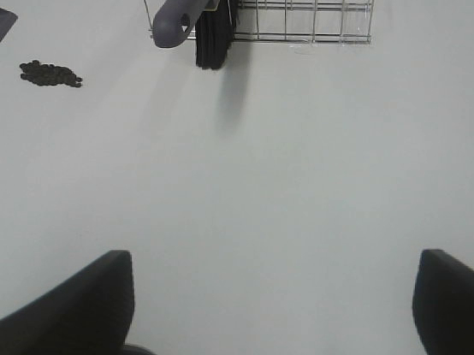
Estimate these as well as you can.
### how far to strafe and how far to raise or lower to aim at the brush at column 198, row 8
A: left 6.7 cm; down 6.9 cm
B: right 6.7 cm; up 6.9 cm
C: left 6.7 cm; up 6.9 cm
D: right 6.7 cm; down 6.9 cm
C

### Measured only along the gripper's pointing direction, how far away from the fingertips is the brush at column 198, row 8?
A: 179.9 cm
B: 36.0 cm
C: 61.6 cm
D: 105.3 cm
B

